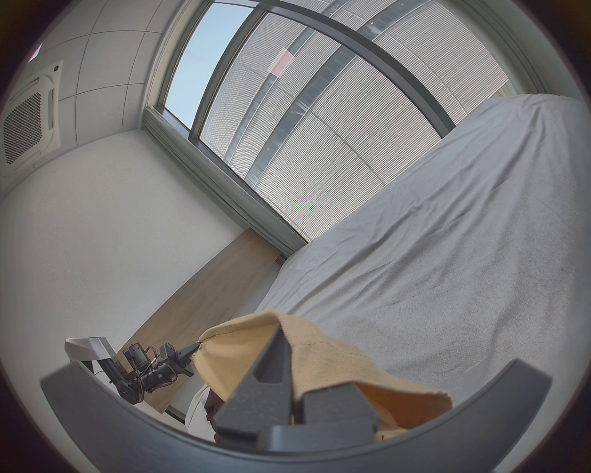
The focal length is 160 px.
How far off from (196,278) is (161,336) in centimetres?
43.5

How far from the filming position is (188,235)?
3.803 feet

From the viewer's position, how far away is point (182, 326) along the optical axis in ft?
2.463

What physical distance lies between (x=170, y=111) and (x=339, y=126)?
2050 mm

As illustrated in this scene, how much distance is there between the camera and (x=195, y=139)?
1384 millimetres

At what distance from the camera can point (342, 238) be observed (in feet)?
2.723

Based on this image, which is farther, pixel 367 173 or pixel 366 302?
pixel 367 173

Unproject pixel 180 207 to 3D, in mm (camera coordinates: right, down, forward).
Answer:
(-1022, -262, 1229)

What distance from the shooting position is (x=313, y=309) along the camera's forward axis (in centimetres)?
51.9

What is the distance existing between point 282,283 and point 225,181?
38.57 inches

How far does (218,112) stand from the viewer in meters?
1.164

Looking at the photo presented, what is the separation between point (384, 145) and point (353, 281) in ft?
3.158

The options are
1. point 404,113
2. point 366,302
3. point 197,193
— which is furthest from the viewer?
point 197,193

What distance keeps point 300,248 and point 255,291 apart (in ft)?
1.759

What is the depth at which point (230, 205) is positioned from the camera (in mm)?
1388

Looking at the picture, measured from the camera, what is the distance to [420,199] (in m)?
0.464

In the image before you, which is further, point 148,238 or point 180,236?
point 180,236

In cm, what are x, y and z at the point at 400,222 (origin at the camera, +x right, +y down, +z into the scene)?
(35.8, -4.7, 48.3)

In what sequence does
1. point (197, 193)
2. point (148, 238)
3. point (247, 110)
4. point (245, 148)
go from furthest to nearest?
point (197, 193) → point (245, 148) → point (247, 110) → point (148, 238)

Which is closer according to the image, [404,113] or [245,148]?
[404,113]

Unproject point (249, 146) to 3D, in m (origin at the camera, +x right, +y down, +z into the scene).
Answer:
(-0.397, -0.784, 1.254)

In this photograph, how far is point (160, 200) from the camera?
112.7 cm

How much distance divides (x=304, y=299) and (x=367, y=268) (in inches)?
11.32
